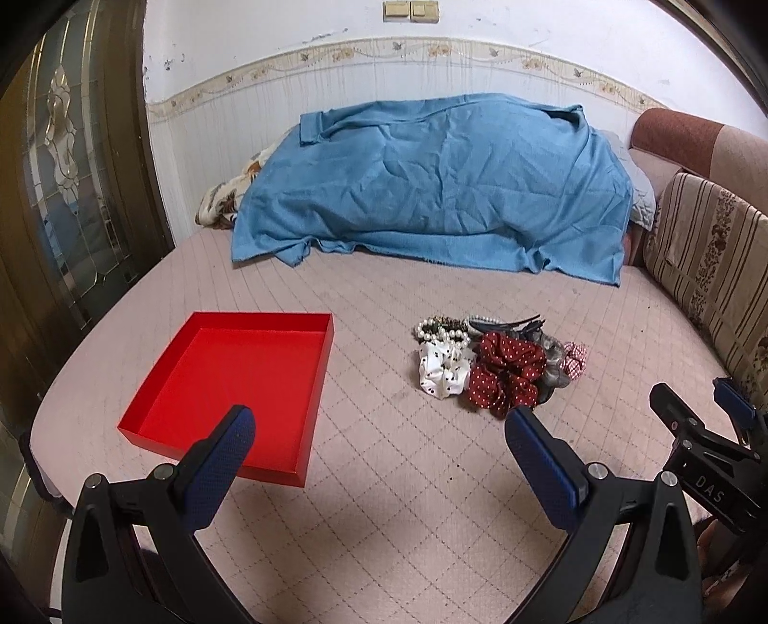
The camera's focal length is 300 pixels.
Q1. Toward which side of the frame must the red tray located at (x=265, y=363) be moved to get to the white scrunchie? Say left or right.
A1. Right

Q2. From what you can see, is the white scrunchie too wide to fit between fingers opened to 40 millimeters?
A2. Yes

